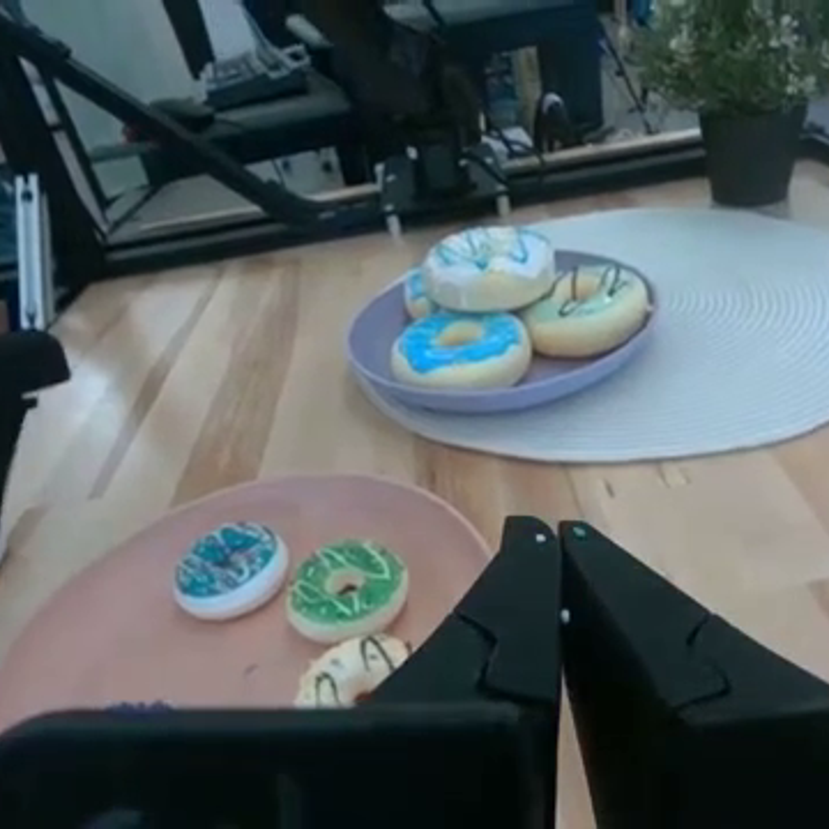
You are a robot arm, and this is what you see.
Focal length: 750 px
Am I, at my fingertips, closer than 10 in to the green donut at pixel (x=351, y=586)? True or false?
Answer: true
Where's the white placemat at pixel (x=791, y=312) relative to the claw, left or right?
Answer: right
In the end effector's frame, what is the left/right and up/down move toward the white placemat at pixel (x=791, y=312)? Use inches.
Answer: right 7 in, down 2 in
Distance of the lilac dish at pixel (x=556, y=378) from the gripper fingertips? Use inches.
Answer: approx. 12 in
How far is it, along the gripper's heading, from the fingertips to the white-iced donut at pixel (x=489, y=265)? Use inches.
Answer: approx. 14 in
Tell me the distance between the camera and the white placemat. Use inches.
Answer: approx. 19 in
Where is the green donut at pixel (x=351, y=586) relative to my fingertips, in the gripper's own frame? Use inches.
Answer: left 2 in, down 4 in, forward 6 in
